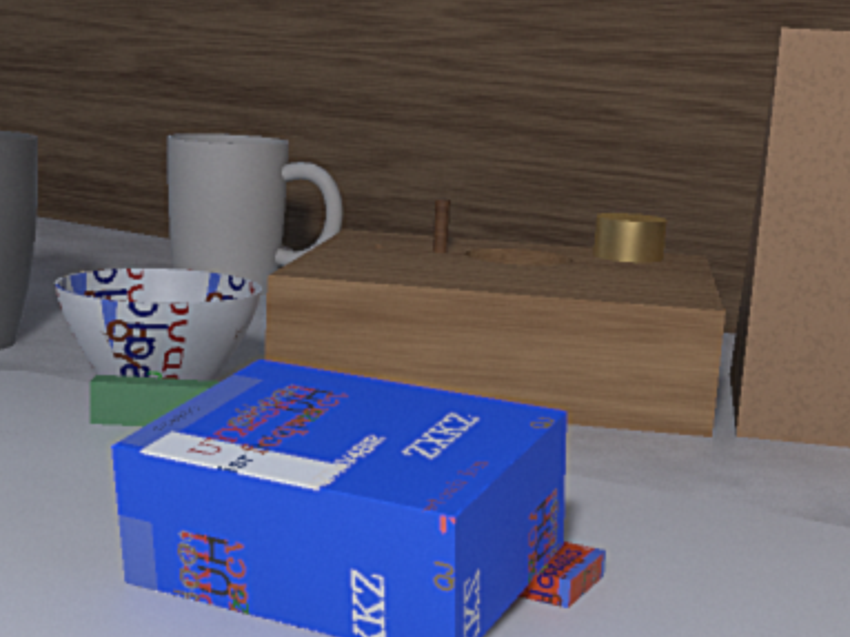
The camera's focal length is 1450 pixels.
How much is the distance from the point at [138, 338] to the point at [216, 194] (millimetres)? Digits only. 277
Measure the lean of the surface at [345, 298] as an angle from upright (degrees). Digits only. 0
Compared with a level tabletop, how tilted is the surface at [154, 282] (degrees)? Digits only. 75
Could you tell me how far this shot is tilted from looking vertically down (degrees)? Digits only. 79
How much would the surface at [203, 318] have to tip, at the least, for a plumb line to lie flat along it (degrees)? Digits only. 16
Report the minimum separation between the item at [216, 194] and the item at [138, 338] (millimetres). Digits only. 194
